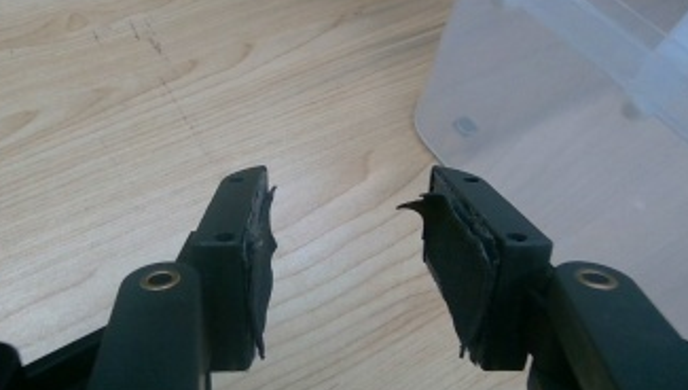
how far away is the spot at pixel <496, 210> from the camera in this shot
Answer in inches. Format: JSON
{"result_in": 3.6}
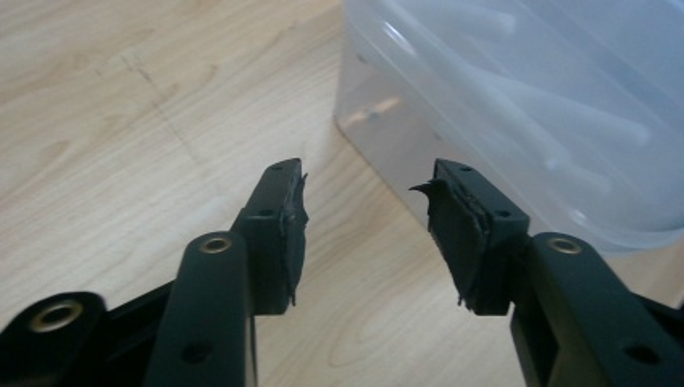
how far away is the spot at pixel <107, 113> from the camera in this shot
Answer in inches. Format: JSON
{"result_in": 9.8}
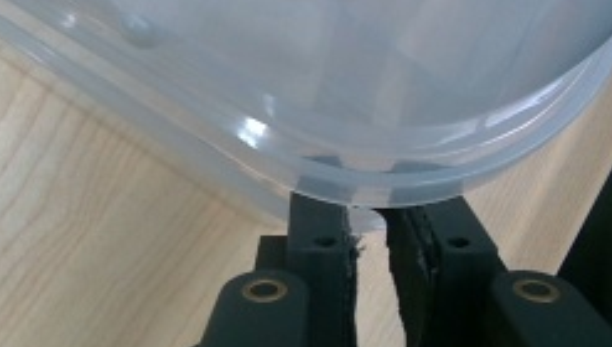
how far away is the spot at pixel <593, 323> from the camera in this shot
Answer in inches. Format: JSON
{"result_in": 2.6}
